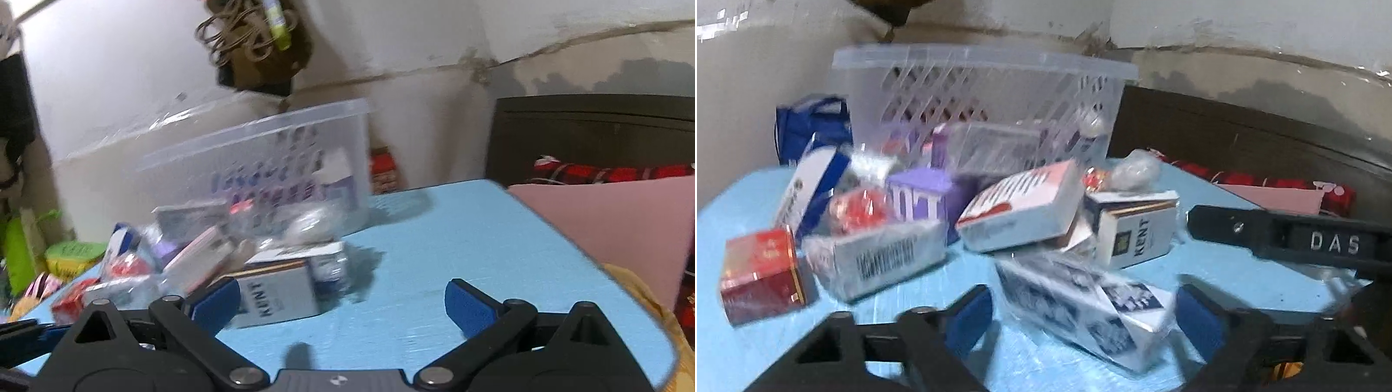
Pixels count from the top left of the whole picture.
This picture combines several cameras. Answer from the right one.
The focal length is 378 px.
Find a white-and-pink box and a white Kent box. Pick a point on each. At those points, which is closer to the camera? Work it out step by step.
White-and-pink box: pixel (1023, 211), depth ≈ 20.6 cm
White Kent box: pixel (1133, 236), depth ≈ 23.3 cm
Compare the depths: 20.6 < 23.3
Closer: white-and-pink box
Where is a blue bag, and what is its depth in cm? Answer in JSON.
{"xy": [811, 125], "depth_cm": 67.7}
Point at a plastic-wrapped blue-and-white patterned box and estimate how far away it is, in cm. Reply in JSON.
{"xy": [1099, 312], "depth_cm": 13.6}
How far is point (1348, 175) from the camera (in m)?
0.83
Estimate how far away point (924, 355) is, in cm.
7.5
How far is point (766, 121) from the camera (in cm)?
67.0
